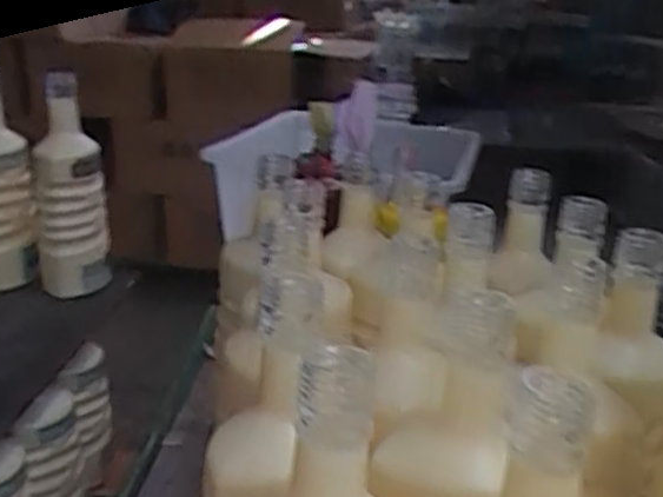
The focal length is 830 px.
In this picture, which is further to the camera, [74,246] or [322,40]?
[322,40]

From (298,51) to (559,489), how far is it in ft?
4.21

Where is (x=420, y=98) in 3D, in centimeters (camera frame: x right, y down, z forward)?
(17.2, -28.9, 159.0)

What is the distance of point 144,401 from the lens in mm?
1523

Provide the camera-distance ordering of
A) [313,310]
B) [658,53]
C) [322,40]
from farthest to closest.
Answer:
[322,40] → [658,53] → [313,310]

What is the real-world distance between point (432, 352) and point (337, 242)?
16.5cm

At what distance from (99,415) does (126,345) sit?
0.54 m

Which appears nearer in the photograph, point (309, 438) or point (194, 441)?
point (309, 438)

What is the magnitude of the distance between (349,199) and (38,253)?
42.1 centimetres

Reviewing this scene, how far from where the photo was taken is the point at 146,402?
1523 mm

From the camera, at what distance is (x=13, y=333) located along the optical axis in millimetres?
870

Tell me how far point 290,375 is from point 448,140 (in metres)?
0.79

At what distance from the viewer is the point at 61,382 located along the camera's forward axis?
3.034 ft

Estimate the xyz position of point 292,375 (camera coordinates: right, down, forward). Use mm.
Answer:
(-18, 60, 391)

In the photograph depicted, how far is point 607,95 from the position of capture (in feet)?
4.56

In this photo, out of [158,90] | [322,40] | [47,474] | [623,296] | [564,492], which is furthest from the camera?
[158,90]

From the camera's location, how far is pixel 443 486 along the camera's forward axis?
0.39 m

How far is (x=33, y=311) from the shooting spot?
908 mm

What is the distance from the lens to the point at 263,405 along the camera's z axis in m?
0.40

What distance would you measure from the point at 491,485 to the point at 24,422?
604 millimetres

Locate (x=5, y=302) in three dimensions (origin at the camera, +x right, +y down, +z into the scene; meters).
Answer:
(-0.350, 0.058, 0.900)

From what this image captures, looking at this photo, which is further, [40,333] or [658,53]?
[658,53]

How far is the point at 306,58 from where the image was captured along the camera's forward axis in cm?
147.1
